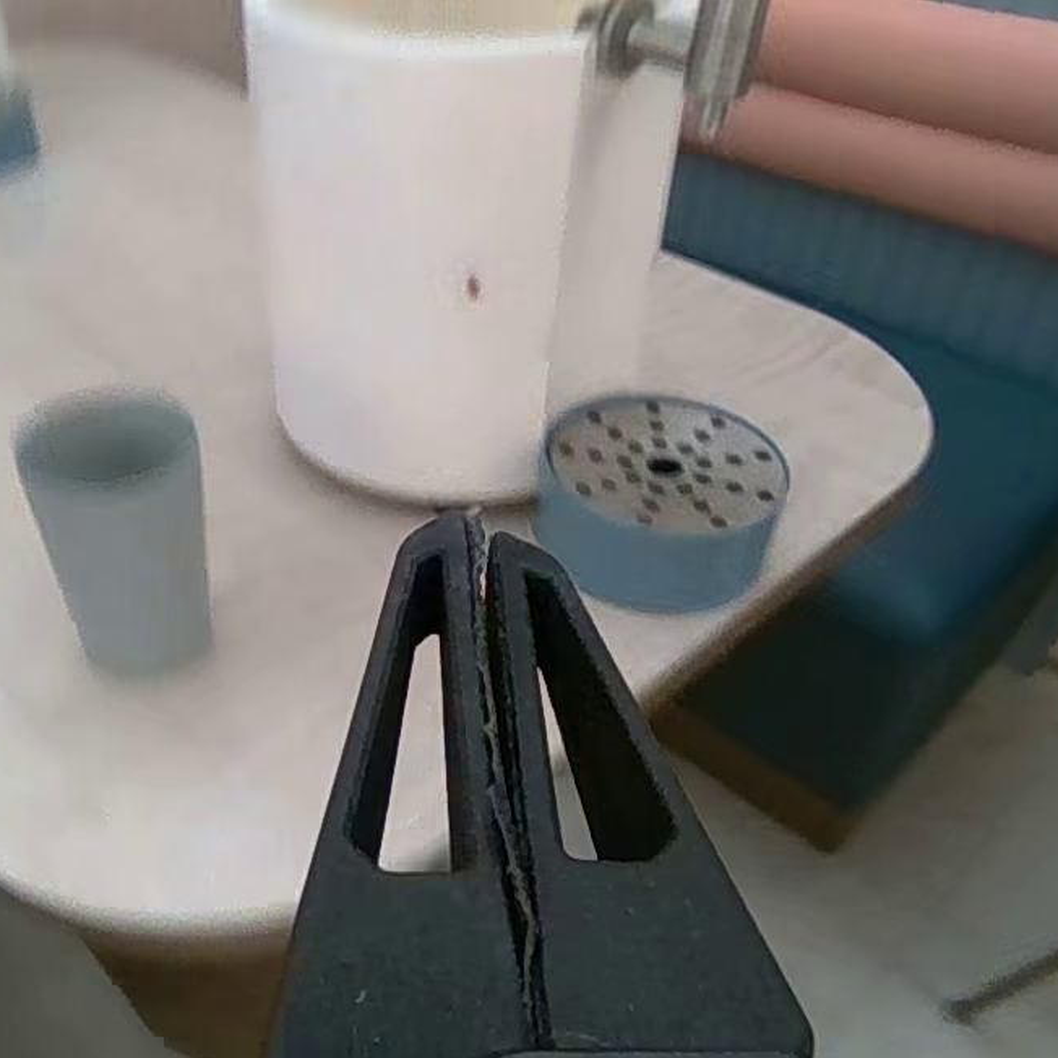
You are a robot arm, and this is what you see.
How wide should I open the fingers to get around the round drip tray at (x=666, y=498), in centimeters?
11.6 cm
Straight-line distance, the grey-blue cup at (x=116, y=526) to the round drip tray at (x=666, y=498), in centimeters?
26.8 cm
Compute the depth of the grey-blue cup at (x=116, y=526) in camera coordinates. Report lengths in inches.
17.1 in
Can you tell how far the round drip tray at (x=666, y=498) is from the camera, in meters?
0.529 m
